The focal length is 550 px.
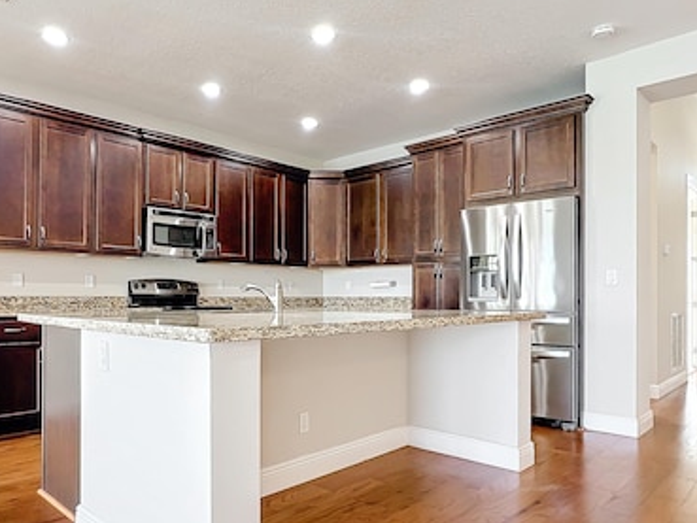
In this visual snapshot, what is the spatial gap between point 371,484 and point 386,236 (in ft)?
11.5

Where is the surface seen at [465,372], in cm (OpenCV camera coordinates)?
(67, 67, 329)

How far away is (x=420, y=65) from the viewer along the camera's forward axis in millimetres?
4209

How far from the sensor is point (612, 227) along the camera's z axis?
161 inches

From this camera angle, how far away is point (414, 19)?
11.5 feet

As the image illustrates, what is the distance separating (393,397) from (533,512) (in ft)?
3.62

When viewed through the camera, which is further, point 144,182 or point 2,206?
point 144,182

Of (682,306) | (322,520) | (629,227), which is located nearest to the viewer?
(322,520)

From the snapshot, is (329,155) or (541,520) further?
(329,155)

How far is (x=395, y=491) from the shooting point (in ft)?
8.87

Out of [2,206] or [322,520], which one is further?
[2,206]

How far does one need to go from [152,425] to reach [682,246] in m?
6.27

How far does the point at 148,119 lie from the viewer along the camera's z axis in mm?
5129

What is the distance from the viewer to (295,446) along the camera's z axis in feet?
9.05

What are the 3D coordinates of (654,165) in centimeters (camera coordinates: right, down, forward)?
(271, -84, 531)

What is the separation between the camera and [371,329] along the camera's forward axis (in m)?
2.03

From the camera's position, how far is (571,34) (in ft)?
12.4

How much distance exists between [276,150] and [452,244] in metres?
2.62

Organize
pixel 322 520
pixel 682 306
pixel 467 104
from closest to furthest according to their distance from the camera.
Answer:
pixel 322 520 < pixel 467 104 < pixel 682 306

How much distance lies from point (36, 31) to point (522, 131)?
3493 millimetres

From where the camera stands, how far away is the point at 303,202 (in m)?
6.21

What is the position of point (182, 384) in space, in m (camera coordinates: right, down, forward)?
(-0.51, 0.38, 1.62)

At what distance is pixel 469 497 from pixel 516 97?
3.55m
